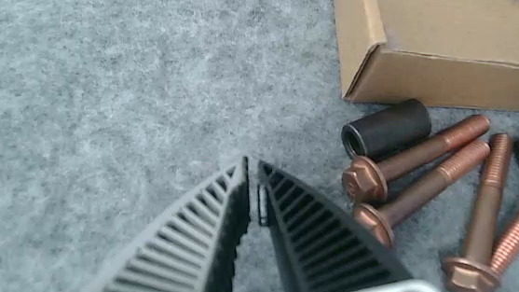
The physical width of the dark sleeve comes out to 2 cm.
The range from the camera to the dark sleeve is 17 cm.
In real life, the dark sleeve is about 4 cm long.
